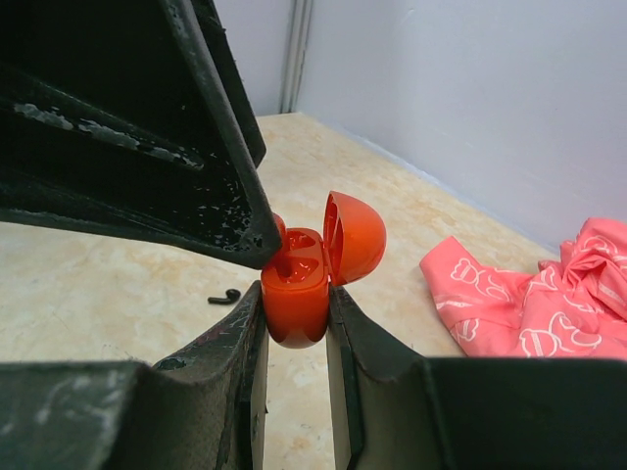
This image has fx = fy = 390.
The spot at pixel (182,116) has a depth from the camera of 8.2 cm.
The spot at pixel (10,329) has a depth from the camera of 31.7 cm.
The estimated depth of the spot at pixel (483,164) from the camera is 63.6 cm.
